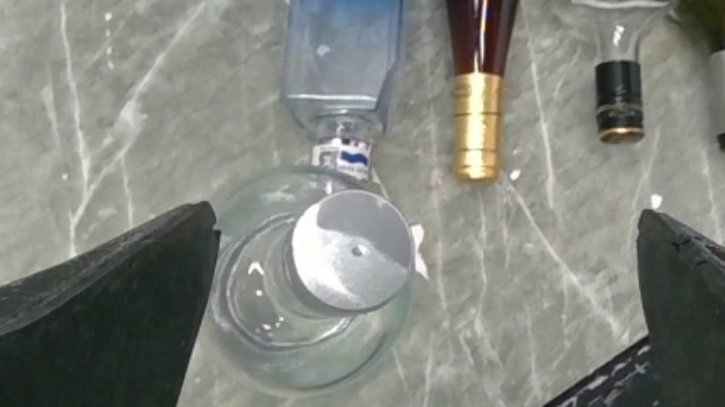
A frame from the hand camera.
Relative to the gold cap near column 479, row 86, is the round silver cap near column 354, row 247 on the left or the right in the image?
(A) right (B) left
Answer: B
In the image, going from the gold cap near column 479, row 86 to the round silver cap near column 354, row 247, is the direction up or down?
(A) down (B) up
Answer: A
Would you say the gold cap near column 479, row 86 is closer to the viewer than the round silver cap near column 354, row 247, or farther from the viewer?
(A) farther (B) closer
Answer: A
